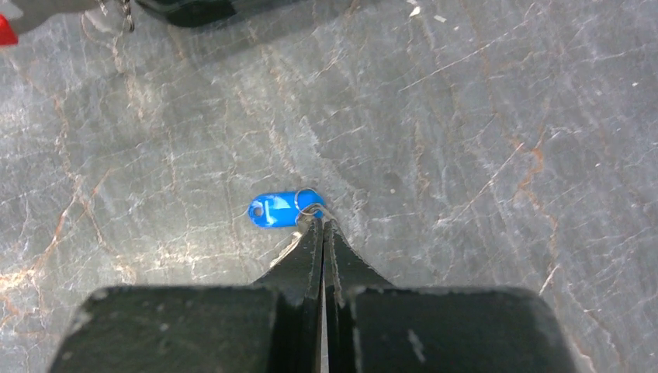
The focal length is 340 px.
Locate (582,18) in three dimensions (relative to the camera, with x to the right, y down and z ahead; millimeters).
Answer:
(178, -118, 232)

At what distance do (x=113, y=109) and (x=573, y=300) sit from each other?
1.106 ft

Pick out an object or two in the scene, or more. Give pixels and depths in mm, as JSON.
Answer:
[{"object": "blue-headed key", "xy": [273, 210], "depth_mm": 214}]

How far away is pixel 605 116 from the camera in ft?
0.77

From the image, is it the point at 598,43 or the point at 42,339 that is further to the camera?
the point at 598,43

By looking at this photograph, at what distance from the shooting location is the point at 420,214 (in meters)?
0.23

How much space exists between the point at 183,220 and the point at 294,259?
0.480 feet

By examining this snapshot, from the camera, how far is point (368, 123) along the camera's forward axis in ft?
0.73

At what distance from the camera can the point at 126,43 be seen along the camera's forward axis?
21.3cm

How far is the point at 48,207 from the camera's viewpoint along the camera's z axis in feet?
0.69

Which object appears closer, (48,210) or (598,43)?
(48,210)

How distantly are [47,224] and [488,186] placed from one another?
29.1cm

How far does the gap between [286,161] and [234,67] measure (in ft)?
0.23

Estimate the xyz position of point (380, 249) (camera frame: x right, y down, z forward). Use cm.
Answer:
(3.6, 4.2, 22.5)

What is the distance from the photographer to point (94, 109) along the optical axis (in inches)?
8.38

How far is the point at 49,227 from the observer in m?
0.21

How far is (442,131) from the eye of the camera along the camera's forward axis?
0.745 feet

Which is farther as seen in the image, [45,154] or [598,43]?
[598,43]
